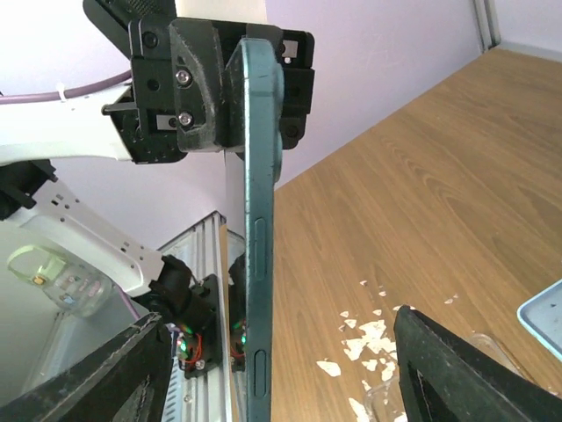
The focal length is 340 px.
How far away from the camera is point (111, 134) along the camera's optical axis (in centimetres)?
30.7

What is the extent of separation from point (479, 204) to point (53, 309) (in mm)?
1066

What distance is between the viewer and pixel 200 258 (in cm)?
76.9

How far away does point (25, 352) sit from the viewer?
1001mm

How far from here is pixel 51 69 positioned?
0.616m

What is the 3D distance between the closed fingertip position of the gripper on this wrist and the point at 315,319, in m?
0.417

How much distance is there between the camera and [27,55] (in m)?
0.597

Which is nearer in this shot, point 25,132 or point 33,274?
point 25,132

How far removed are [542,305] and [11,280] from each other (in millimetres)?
1093

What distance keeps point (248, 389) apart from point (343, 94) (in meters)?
0.725

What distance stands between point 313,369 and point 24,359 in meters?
1.018

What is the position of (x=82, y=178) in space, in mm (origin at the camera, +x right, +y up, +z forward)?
(-440, 73, 749)

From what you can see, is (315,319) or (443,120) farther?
(443,120)

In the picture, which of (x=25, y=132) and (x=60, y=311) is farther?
(x=60, y=311)

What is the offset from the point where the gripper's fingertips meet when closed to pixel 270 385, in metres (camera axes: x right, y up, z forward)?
(-0.004, -0.021, 0.012)

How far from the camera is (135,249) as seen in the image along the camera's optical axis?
50.2 cm

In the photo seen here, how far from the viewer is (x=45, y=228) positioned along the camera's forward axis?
1.390 ft

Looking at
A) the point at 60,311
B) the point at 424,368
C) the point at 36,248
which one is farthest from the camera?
the point at 60,311

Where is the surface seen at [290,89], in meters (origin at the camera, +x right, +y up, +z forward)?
(0.005, 0.075, 0.209)

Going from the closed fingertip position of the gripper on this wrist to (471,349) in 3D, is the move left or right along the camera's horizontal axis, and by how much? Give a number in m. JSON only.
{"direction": "right", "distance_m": 0.038}

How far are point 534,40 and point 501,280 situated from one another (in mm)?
517

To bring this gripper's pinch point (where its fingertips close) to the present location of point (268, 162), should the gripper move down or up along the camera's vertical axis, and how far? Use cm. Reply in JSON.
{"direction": "up", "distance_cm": 4.6}

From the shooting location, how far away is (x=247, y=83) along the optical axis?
0.085 m

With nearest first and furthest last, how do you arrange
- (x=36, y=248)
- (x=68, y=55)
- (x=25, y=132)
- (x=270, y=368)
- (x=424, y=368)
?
(x=424, y=368)
(x=270, y=368)
(x=25, y=132)
(x=68, y=55)
(x=36, y=248)

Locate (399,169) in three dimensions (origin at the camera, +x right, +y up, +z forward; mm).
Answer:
(207, 76, 607)

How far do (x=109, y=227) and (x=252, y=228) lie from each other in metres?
0.454

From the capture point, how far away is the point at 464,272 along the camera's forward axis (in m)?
0.418
